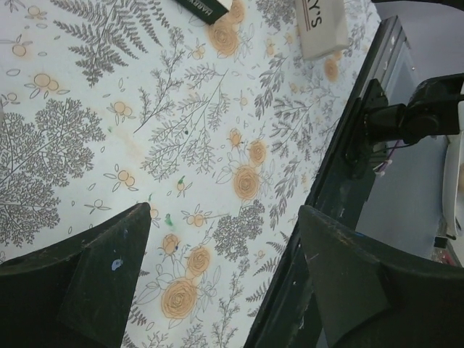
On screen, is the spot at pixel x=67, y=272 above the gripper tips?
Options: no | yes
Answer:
no
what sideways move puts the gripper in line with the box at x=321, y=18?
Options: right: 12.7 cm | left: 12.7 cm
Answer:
right: 12.7 cm
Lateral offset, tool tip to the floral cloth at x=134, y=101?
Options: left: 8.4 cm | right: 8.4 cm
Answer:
left: 8.4 cm
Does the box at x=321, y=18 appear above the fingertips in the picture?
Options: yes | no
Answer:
yes
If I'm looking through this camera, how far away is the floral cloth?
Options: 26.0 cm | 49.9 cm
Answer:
26.0 cm
